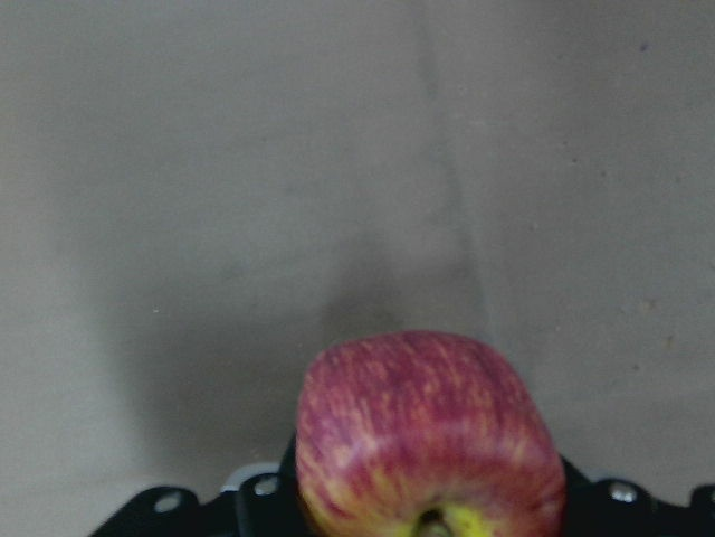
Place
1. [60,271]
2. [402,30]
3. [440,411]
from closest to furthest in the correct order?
[440,411] < [402,30] < [60,271]

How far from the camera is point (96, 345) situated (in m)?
0.175

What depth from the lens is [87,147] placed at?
0.530 ft

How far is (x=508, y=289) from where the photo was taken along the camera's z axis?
0.164 meters

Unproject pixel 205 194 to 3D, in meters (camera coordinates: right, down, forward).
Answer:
(-0.050, -0.023, 0.163)

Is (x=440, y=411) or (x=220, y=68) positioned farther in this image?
(x=220, y=68)

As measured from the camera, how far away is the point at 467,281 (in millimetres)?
164

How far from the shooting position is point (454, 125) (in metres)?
0.155

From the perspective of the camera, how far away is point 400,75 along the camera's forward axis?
15.3 cm

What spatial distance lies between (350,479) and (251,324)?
0.253 ft

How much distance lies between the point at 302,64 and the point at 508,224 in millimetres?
78

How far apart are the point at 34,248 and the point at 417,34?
13.8 centimetres

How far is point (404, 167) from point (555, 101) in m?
0.048

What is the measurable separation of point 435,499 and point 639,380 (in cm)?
9.6

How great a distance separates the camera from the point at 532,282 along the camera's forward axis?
0.163 metres

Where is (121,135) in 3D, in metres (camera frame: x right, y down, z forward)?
(-0.076, -0.041, 0.160)

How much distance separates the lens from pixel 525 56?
150 millimetres

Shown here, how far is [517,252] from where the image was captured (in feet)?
0.531

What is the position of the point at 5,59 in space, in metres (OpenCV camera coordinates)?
(-0.110, -0.063, 0.157)

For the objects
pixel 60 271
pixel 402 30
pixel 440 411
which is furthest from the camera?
pixel 60 271

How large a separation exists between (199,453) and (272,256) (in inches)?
2.97

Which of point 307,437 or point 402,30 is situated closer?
point 307,437

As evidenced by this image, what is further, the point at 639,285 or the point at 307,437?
the point at 639,285
